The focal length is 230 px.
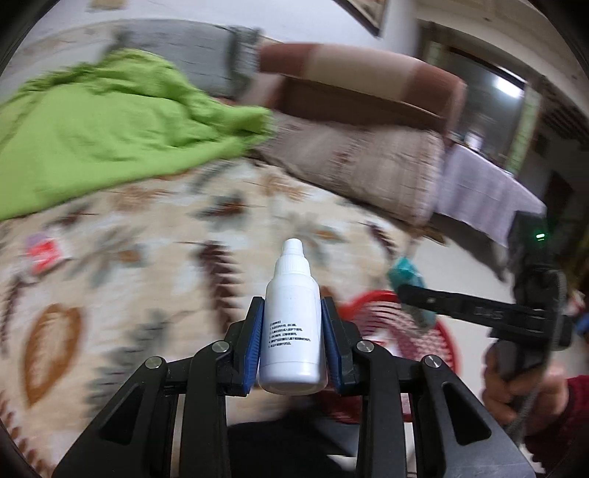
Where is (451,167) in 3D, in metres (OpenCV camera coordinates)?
(1.244, -0.614, 1.384)

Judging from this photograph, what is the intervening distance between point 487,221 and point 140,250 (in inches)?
82.58

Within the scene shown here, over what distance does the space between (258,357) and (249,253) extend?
27.0 centimetres

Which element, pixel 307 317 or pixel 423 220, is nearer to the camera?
pixel 307 317

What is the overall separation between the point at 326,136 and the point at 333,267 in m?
0.53

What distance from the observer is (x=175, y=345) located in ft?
0.66

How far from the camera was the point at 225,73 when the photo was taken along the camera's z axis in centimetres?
73.9

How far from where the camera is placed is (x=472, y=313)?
115 millimetres

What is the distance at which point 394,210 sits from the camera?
541 mm

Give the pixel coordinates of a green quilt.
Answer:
(99,132)

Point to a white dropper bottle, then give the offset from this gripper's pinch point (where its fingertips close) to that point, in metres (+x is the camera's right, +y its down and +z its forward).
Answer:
[293,324], offset (0.000, -0.001, -0.038)

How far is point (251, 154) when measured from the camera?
0.71m

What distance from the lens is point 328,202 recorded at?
0.56 metres

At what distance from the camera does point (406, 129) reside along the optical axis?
594 millimetres

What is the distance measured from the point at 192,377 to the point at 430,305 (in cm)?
18.0

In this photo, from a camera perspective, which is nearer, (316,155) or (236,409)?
(236,409)

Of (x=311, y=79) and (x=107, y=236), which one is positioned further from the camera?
(x=311, y=79)

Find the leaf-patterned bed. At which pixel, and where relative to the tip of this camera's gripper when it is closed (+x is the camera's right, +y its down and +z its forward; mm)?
(155, 235), offset (-233, -50, 200)

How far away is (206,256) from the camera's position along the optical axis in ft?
1.06

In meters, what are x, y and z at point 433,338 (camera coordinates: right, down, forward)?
(0.231, 0.154, 0.300)

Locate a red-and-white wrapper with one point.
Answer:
(44,252)
